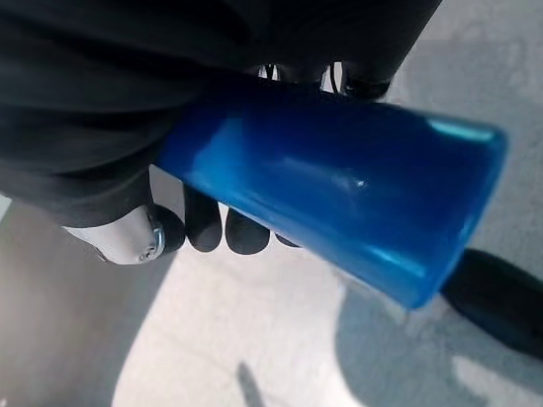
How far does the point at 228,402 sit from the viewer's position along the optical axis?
0.349 metres

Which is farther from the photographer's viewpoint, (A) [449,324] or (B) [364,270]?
(A) [449,324]

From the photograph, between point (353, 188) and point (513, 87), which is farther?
point (513, 87)

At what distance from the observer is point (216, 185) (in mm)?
85

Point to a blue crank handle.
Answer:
[353,199]

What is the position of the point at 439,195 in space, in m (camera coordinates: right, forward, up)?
(0.032, 0.060, 0.001)

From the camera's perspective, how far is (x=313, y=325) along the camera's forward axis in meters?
0.347

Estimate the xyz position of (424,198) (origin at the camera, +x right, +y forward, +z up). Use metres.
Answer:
(0.029, 0.061, 0.001)

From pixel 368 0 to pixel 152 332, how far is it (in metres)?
0.427

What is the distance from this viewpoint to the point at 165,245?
0.348 ft

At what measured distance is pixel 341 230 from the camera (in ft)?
0.227

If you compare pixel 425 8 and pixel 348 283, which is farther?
pixel 348 283

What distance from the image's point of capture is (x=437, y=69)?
412 millimetres

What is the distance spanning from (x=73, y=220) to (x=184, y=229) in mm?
47

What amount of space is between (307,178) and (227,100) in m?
0.031

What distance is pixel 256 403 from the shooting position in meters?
0.340

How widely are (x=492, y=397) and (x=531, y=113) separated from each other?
0.302 m

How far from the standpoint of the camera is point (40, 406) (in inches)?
15.77
